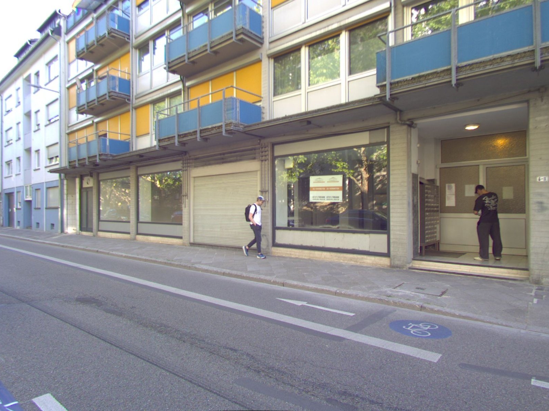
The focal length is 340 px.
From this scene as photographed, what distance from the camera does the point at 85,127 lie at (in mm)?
18509

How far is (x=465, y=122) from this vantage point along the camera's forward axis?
8.13 meters

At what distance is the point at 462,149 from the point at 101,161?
45.5 feet

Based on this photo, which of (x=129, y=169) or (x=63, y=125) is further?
(x=63, y=125)

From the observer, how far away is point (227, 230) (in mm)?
11689

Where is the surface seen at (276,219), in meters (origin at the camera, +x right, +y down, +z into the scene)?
(0.03, 0.42, 10.39)

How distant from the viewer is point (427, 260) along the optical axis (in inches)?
313

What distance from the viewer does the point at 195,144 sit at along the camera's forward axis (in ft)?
37.3

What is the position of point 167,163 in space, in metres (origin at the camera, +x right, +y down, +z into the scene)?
(-4.40, -1.70, 13.87)

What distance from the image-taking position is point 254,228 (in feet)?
32.4

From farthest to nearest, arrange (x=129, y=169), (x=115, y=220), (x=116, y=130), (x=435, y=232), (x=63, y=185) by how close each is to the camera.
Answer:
(x=63, y=185)
(x=115, y=220)
(x=116, y=130)
(x=129, y=169)
(x=435, y=232)

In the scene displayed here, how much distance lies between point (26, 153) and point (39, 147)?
4.16 metres

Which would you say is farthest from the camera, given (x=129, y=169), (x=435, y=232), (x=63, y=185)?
(x=63, y=185)

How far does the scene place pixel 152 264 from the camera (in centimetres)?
1020

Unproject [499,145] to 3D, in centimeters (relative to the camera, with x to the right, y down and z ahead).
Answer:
(567, -149, 901)

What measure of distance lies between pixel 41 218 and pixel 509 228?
26.4 m

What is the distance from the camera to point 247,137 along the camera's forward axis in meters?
10.6

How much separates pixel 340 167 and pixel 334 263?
6624 mm

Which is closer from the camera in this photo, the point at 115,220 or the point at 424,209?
the point at 424,209

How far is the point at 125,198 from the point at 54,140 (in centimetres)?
737

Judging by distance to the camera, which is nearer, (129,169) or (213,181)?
(213,181)

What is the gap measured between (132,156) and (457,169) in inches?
456

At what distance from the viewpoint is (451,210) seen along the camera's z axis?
969 centimetres
